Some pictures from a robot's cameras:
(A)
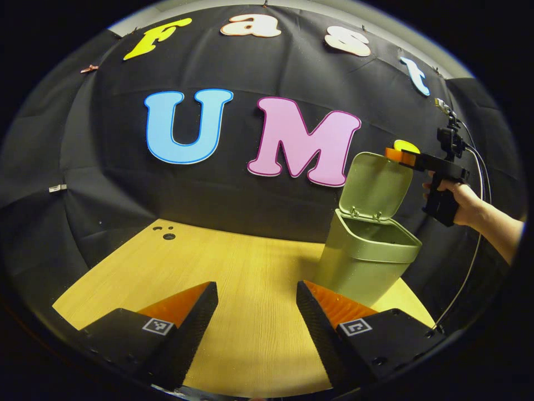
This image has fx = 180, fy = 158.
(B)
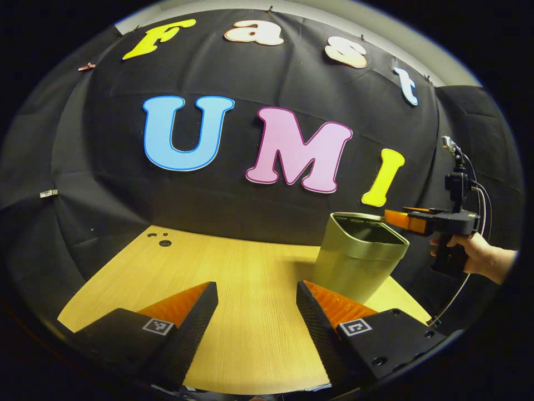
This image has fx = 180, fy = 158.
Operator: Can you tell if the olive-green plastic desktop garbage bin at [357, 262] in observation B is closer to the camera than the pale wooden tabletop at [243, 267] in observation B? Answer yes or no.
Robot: Yes
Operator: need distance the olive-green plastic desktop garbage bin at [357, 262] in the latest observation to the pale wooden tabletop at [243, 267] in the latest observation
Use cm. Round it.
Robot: 39
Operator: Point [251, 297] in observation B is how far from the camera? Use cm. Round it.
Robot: 45
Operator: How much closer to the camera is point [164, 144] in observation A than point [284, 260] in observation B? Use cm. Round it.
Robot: 15
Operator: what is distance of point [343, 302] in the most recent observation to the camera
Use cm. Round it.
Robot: 10
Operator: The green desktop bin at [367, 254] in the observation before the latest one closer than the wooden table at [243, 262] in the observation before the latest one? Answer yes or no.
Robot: Yes
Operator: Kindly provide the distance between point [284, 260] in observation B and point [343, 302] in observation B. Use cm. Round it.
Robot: 59
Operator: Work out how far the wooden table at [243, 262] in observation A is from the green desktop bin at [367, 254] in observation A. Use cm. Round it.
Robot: 41
